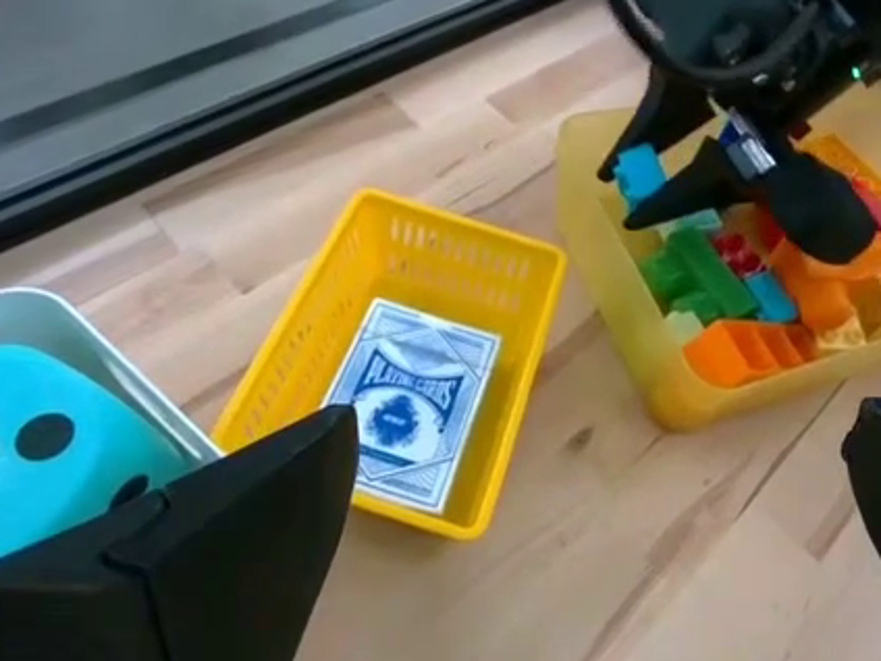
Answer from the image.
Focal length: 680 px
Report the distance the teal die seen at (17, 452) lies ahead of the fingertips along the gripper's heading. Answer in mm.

Close to 91 mm.

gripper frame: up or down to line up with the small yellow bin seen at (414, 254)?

In the gripper frame, the vertical direction toward the small yellow bin seen at (414, 254) is down.

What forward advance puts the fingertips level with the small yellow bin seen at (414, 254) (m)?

About 0.252 m, forward only.

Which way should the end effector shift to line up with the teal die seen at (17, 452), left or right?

Looks like left.

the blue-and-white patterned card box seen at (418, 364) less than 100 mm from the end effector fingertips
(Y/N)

N

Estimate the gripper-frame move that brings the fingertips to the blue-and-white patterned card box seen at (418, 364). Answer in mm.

Shift 68 mm left, 74 mm down and 187 mm forward.

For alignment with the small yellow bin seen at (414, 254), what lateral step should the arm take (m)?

Something like 0.079 m left.

